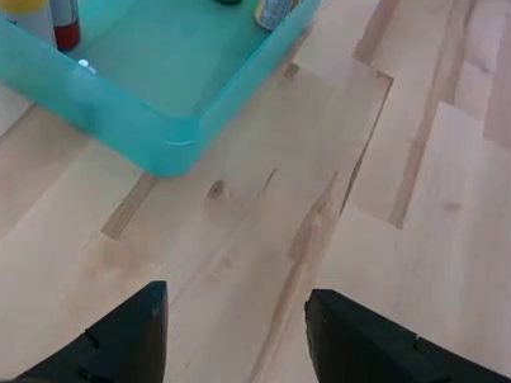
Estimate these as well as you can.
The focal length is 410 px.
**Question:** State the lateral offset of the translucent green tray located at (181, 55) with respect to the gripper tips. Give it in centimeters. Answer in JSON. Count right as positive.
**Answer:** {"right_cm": -2.9}

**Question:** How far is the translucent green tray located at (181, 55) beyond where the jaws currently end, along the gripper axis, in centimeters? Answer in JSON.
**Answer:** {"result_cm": 26.7}

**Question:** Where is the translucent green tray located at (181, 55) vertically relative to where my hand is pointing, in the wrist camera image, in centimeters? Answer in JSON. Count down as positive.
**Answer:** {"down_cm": -7.5}

